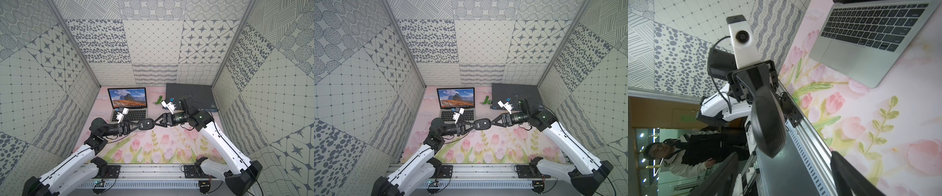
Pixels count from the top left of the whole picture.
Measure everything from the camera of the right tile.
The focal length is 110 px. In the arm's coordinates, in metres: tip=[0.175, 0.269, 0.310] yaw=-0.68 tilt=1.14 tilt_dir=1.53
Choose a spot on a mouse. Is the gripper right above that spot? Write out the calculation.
Mouse: pixel (767, 121)
Spot straight below the gripper: (882, 147)
Offset right in the image: about -0.006 m
Offset up in the image: about 0.028 m
Image right, in the arm's axes = (cos(yaw), sin(yaw)) = (cos(-0.68), sin(-0.68)) = (0.778, -0.629)
Image up, in the arm's axes = (-sin(yaw), cos(yaw)) = (0.629, 0.778)
Move = offset right * image right + offset up * image up = -0.006 * (0.778, -0.629) + 0.028 * (0.629, 0.778) = (0.013, 0.026) m
New position = tip + move = (0.175, 0.269) + (0.013, 0.026) = (0.188, 0.295) m
Length of the move = sqrt(0.013^2 + 0.026^2) = 0.029 m
Lined up (within 0.02 m)? 0.029 >= 0.02, so no
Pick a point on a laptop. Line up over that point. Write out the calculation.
Laptop: pixel (862, 56)
Spot straight below the gripper: (882, 147)
Offset right in the image: about 0.011 m, ignoring height (the point only appears left of the landing spot because of the viewpoint)
Offset up in the image: about 0.236 m
Image right, in the arm's axes = (cos(yaw), sin(yaw)) = (cos(-0.68), sin(-0.68)) = (0.778, -0.629)
Image up, in the arm's axes = (-sin(yaw), cos(yaw)) = (0.629, 0.778)
Move = offset right * image right + offset up * image up = 0.011 * (0.778, -0.629) + 0.236 * (0.629, 0.778) = (0.157, 0.177) m
New position = tip + move = (0.175, 0.269) + (0.157, 0.177) = (0.332, 0.446) m
Length of the move = sqrt(0.157^2 + 0.177^2) = 0.237 m
Lined up to begin with (within 0.02 m)? 0.237 >= 0.02, so no
